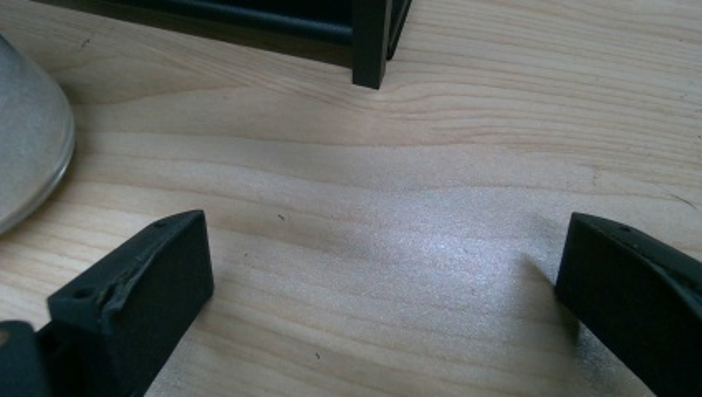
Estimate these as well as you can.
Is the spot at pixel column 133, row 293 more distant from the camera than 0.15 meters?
No.

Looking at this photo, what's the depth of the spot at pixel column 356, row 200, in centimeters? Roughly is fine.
About 14 centimeters.

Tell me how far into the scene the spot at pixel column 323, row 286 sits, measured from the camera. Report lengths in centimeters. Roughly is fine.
The depth is 12 centimeters.

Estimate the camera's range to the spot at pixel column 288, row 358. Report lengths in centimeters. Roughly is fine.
Maybe 12 centimeters.

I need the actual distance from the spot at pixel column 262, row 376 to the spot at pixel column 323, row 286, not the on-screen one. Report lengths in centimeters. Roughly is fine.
About 3 centimeters, straight-line.

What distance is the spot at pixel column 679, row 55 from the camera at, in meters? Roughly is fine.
Close to 0.15 meters.

